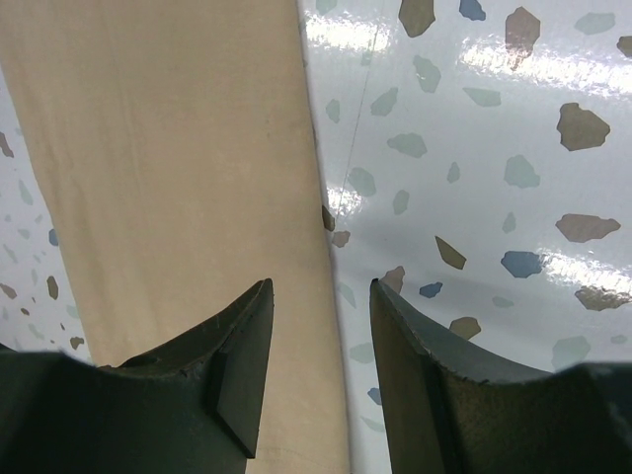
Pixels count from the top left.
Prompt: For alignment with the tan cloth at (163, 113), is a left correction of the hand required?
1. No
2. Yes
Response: 2

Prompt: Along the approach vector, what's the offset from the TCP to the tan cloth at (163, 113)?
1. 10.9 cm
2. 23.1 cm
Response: 1

